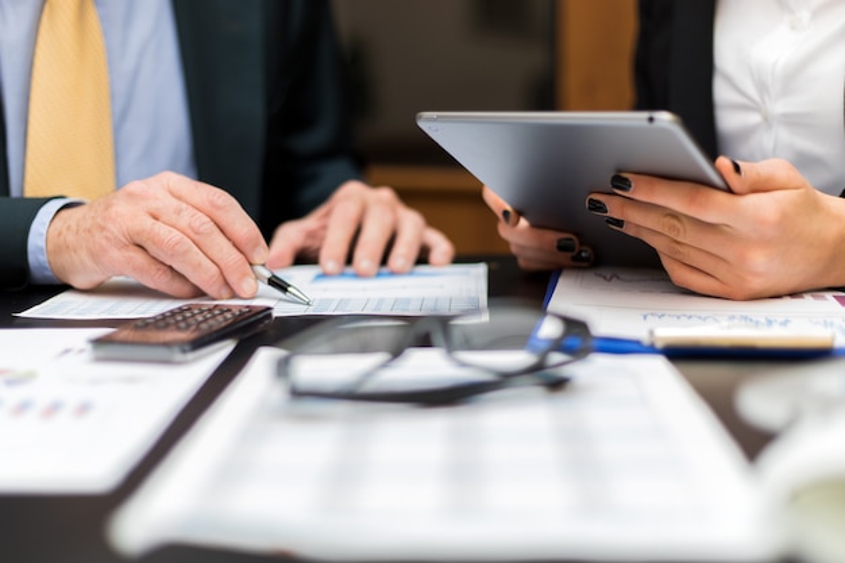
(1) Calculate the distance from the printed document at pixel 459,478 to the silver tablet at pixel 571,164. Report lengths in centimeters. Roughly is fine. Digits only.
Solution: 25
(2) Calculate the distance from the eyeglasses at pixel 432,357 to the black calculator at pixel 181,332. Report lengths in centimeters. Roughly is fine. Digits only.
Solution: 12
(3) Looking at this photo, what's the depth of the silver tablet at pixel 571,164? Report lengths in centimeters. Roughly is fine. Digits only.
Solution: 65
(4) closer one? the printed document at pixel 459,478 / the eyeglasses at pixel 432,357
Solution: printed document
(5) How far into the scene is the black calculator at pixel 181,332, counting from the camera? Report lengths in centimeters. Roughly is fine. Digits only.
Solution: 59
